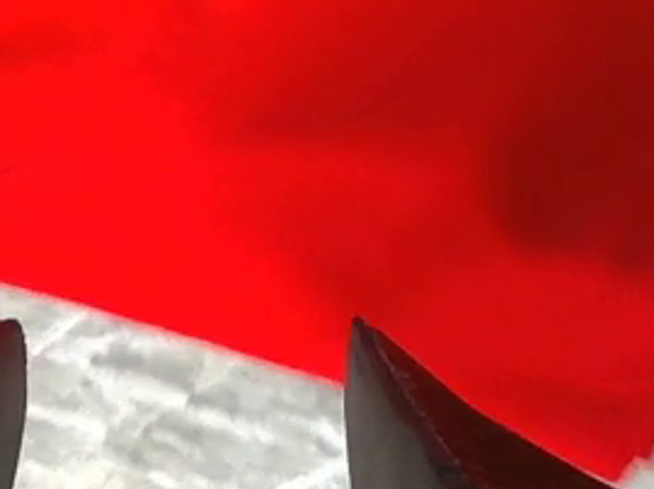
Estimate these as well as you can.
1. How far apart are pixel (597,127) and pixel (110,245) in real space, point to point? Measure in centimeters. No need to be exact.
Roughly 11 centimeters
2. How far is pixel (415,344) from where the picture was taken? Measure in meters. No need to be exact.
Roughly 0.21 meters
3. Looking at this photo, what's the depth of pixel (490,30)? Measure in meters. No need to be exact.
Roughly 0.16 meters
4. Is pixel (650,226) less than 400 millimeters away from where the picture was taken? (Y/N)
Y
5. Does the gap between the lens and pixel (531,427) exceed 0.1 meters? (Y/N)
Y
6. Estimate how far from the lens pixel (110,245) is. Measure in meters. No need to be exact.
Roughly 0.21 meters
